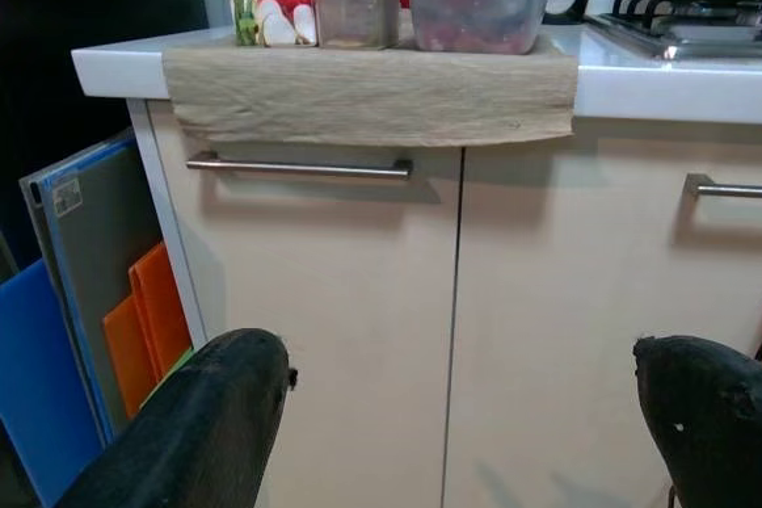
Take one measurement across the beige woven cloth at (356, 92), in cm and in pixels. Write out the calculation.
True size ≈ 31.0 cm
Endpoints: (171, 94), (575, 91)
Size in the image = √((575 - 171)² + (94 - 91)²) = 404 px
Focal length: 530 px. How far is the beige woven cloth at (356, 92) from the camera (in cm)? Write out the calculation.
Depth = focal length × true size / size in the image = 530 × 31.0 / 404 = 40.7 cm
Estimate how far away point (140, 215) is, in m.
0.522
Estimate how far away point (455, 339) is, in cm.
53.2
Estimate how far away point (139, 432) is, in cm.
6.4
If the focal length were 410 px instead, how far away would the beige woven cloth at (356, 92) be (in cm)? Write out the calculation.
Depth = focal length × true size / size in the image = 410 × 31.0 / 404 = 31.5 cm
